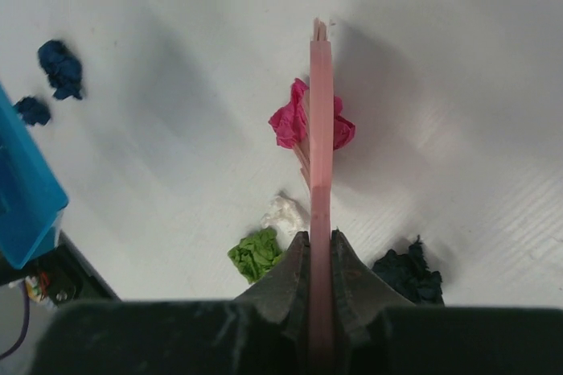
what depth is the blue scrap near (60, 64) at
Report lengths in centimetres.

About 36.9 centimetres from the camera.

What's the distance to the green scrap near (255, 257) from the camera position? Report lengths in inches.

Close to 12.1 inches.

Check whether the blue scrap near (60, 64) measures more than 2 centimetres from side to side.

Yes.

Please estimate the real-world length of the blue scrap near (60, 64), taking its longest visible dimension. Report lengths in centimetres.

Looks like 6.2 centimetres.

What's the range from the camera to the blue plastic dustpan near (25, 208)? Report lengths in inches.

I'd say 9.8 inches.

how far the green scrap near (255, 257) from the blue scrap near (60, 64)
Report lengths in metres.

They're about 0.302 metres apart.

